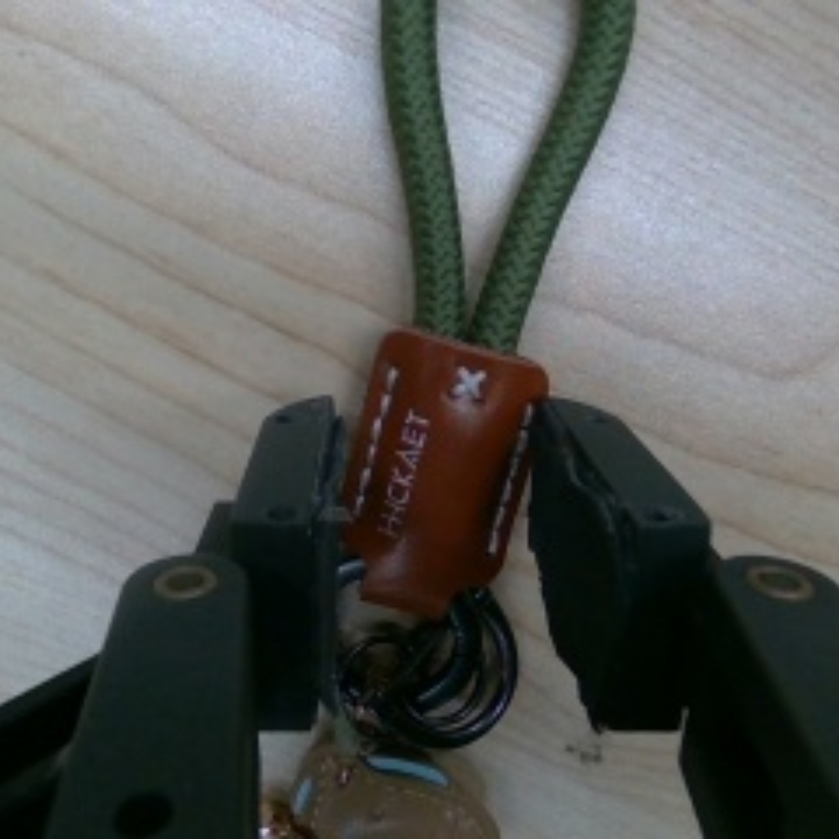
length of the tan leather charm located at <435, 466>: 1.2 inches
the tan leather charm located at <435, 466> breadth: 0.8 inches
